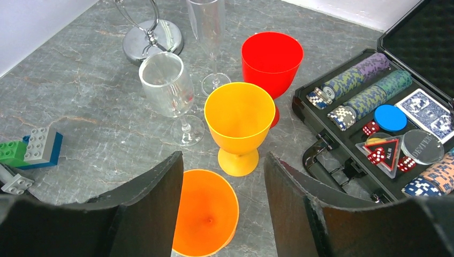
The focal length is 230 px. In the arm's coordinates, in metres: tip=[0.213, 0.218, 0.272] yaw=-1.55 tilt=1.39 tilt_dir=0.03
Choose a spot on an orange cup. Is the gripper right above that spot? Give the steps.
Orange cup: pixel (209, 210)
Spot straight below the gripper: (230, 196)
Error right in the picture ≈ -0.032 m
Error up in the picture ≈ -0.002 m
Picture right, in the arm's axes = (cos(yaw), sin(yaw)) = (cos(-1.55), sin(-1.55)) = (0.021, -1.000)
Picture up, in the arm's axes = (-sin(yaw), cos(yaw)) = (1.000, 0.021)
Move = error right × picture right + error up × picture up = -0.032 × (0.021, -1.000) + (-0.002) × (1.000, 0.021) = (-0.003, 0.032) m
New position = tip + move = (0.213, 0.218) + (-0.003, 0.032) = (0.210, 0.250) m
Length of the move = √((-0.003)² + 0.032²) = 0.032 m
Lined up (within 0.02 m)? 0.032 ≥ 0.02, so no
